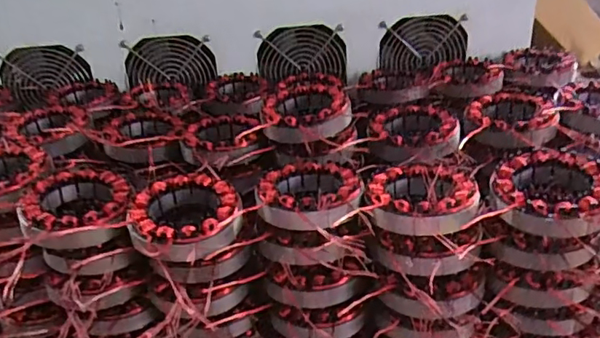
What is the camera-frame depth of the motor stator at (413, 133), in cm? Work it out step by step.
Opposite edges: (366, 133), (460, 126)
True size parallel to the image plane ≈ 9.2 cm
Apparent size = √((460 − 366)² + (133 − 126)²) = 94 px
Focal length ≈ 540 px
Depth = focal length × true size / apparent size = 540 × 9.2 / 94 = 52.9 cm
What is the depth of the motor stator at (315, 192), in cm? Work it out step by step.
Opposite edges: (254, 193), (362, 193)
True size parallel to the image plane ≈ 8.9 cm
Apparent size = 362 − 254 = 108 px
Depth = focal length × true size / apparent size = 540 × 8.9 / 108 = 44.5 cm
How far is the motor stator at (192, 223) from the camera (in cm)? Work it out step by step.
Opposite edges: (127, 217), (242, 217)
True size parallel to the image plane ≈ 9.2 cm
Apparent size = 242 − 127 = 115 px
Depth = focal length × true size / apparent size = 540 × 9.2 / 115 = 43.2 cm
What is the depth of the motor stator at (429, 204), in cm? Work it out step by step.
Opposite edges: (364, 196), (480, 196)
True size parallel to the image plane ≈ 9.2 cm
Apparent size = 480 − 364 = 116 px
Depth = focal length × true size / apparent size = 540 × 9.2 / 116 = 42.8 cm
